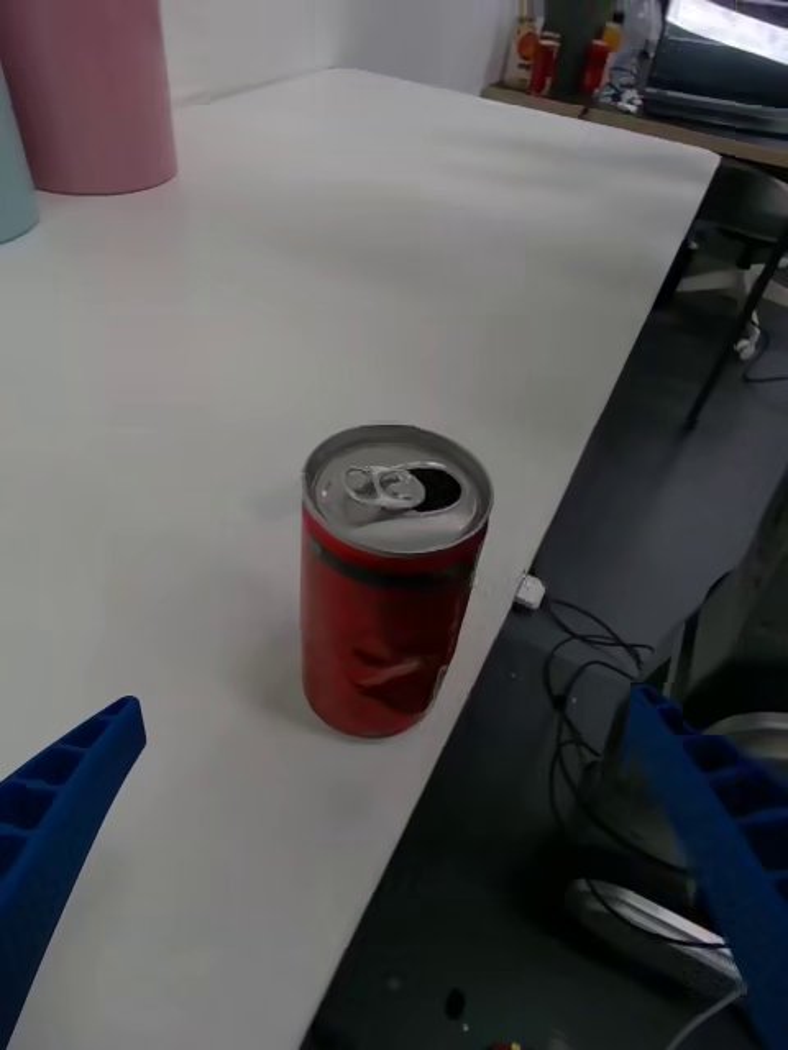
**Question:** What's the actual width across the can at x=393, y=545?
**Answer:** Approximately 1.9 inches

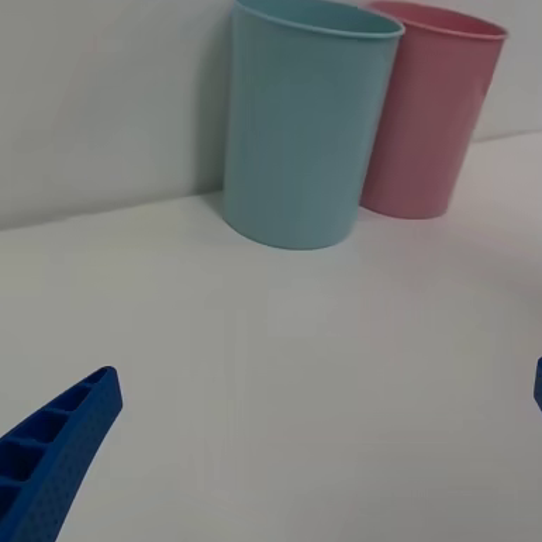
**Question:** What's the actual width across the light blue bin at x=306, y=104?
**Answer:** Approximately 5.6 inches

